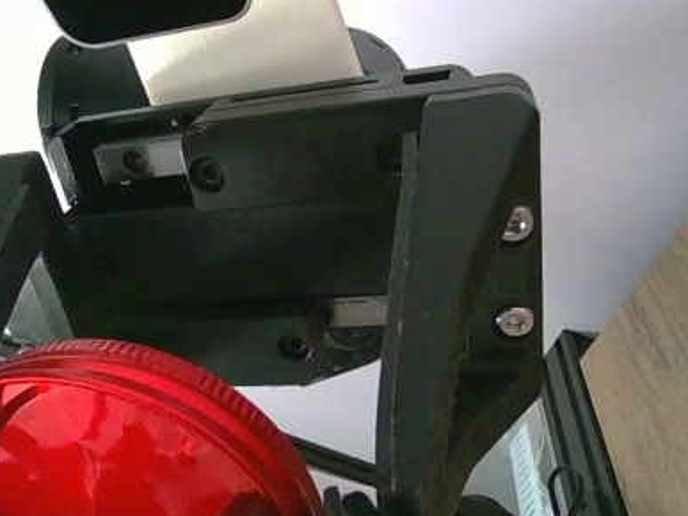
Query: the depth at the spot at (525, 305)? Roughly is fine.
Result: Somewhere near 5 inches.
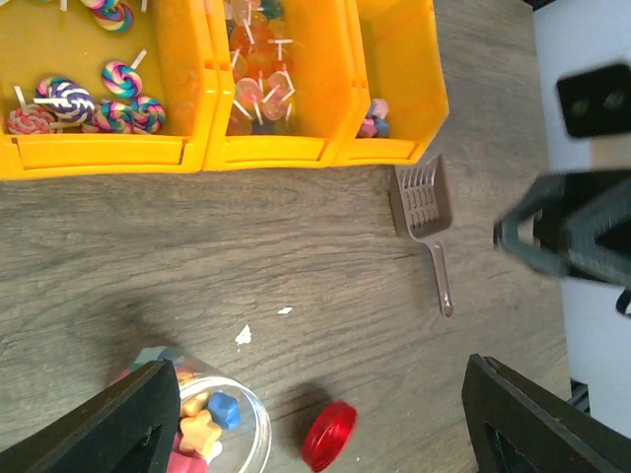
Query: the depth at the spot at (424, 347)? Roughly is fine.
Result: Somewhere near 18 inches.
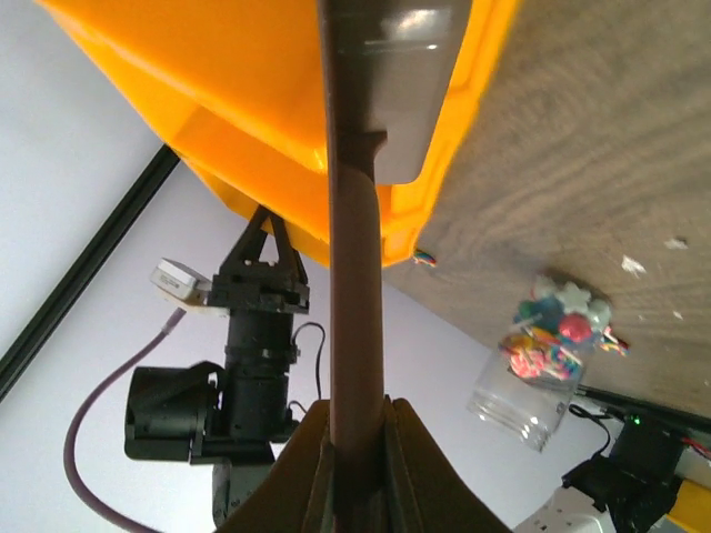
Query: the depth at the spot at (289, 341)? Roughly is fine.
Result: Somewhere near 15 inches.
